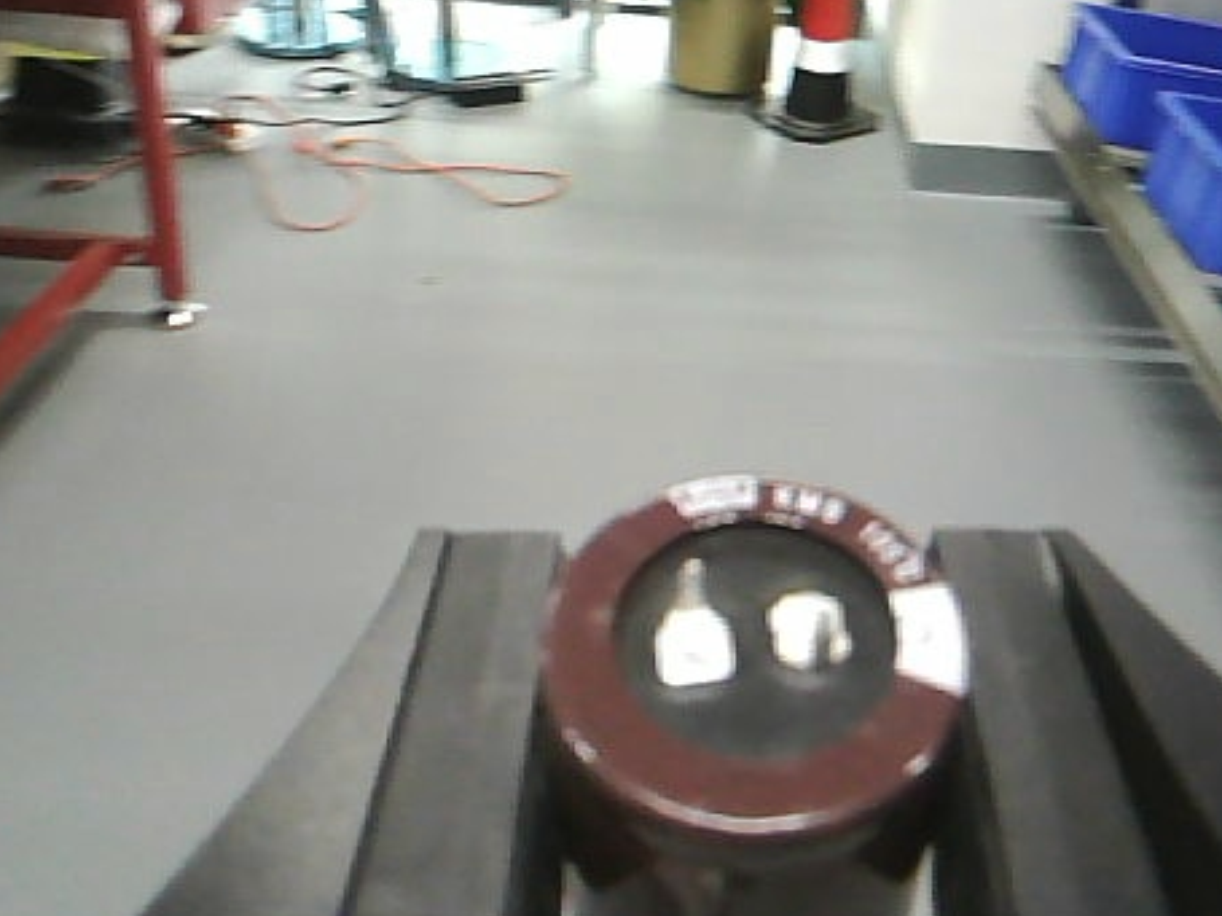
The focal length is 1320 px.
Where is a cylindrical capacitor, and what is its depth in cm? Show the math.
Position in the image: (753, 672)
Endpoints: (549, 714), (957, 714)
Size in pixels = 957 - 549 = 408 px
Physical size: about 2.9 cm
Distance from the camera = focal length * physical size / size in pixels = 1320 * 2.9 / 408 = 9.4 cm
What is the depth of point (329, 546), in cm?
170.2
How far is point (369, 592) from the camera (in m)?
1.632
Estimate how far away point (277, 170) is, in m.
2.603
